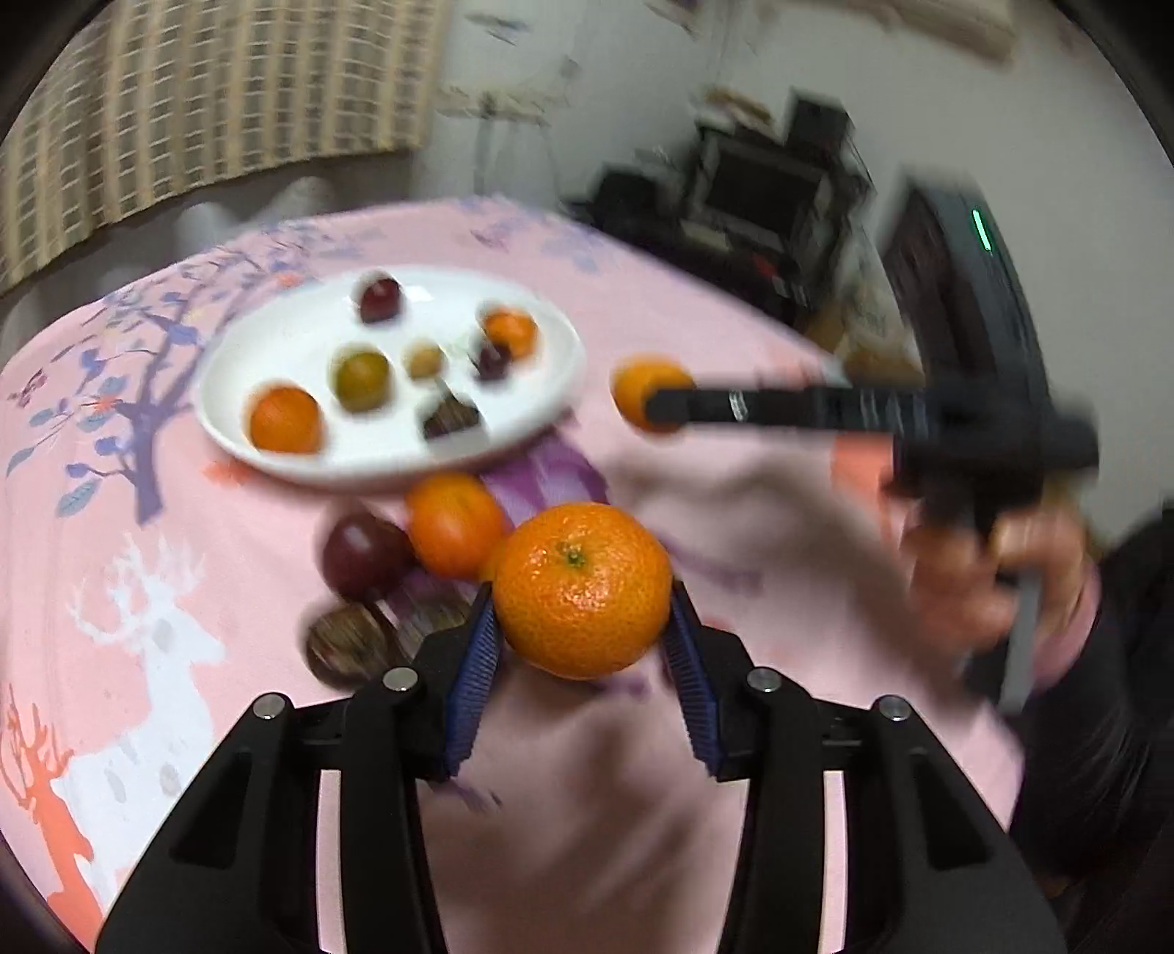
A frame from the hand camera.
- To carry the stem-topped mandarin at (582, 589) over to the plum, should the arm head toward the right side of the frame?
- No
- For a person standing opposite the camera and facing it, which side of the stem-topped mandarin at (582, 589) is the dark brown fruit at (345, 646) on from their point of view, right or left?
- Right
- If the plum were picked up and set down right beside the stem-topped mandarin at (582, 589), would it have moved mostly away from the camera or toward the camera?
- Toward the camera
